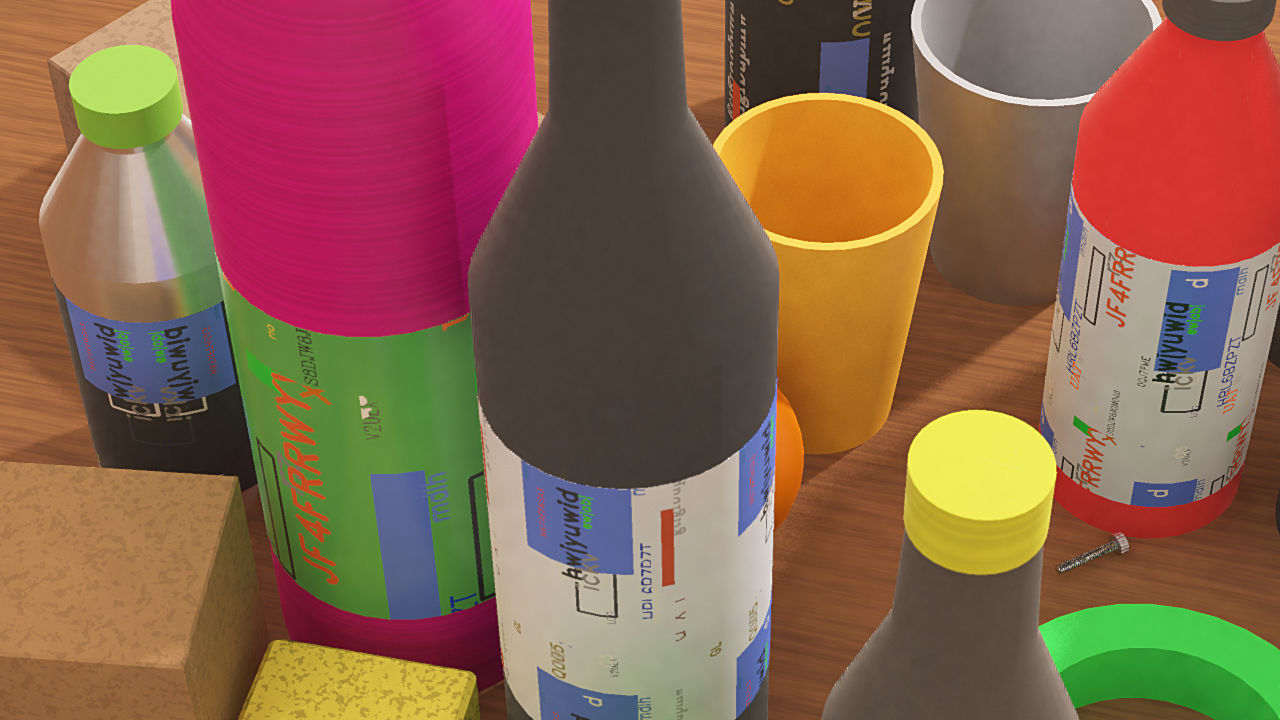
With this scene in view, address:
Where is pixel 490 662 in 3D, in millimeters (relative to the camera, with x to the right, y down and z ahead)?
(-44, 90, 774)

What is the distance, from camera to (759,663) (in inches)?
28.39

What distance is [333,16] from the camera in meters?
0.605

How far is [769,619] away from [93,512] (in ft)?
0.619

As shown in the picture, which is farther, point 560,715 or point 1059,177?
point 1059,177

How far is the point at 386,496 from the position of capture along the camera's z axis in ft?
2.332

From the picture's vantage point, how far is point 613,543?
651mm

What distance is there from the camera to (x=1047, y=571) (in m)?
0.809

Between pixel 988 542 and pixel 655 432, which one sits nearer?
pixel 988 542

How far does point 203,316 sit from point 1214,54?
296 mm

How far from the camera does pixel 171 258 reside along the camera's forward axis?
2.444ft

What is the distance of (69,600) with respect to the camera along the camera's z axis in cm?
69.8

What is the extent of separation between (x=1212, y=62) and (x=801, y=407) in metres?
0.185

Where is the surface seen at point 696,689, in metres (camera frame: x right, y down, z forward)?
(0.015, 0.088, 0.700)

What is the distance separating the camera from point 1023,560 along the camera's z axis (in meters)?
0.533

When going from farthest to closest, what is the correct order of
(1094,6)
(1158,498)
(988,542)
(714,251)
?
(1094,6) > (1158,498) > (714,251) > (988,542)

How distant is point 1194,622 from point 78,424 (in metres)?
0.364

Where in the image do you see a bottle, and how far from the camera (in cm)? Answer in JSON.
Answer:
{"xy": [144, 278], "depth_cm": 74.5}
